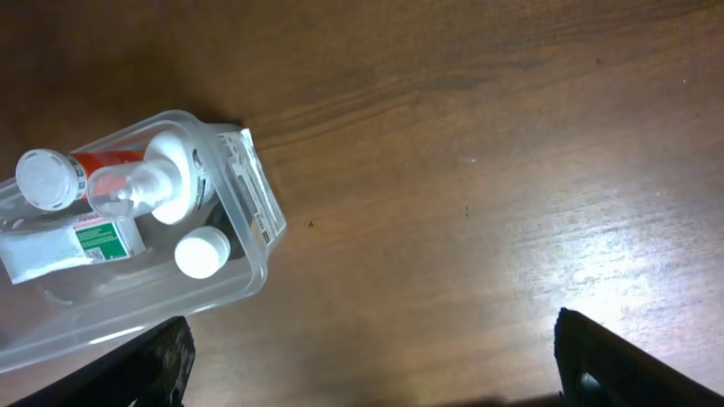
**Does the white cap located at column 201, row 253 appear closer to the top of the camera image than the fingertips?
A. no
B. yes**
B

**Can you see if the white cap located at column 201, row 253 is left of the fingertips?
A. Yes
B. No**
A

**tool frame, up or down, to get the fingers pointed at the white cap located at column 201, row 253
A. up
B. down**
B

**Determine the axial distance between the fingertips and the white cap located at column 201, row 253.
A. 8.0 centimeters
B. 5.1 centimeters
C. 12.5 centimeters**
C

